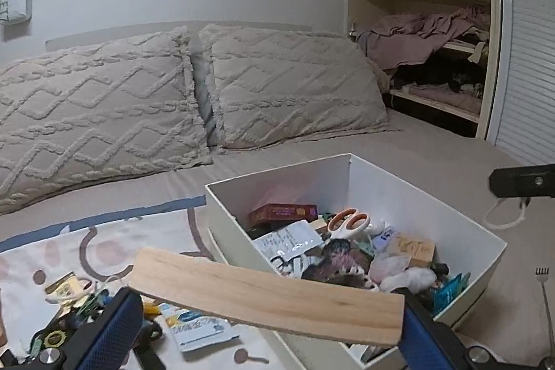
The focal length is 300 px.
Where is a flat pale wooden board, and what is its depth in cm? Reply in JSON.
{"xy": [264, 296], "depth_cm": 9.6}
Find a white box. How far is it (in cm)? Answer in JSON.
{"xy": [482, 235], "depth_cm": 30.6}
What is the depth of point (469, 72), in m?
1.009
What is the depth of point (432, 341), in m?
0.073
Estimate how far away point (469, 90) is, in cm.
100.6
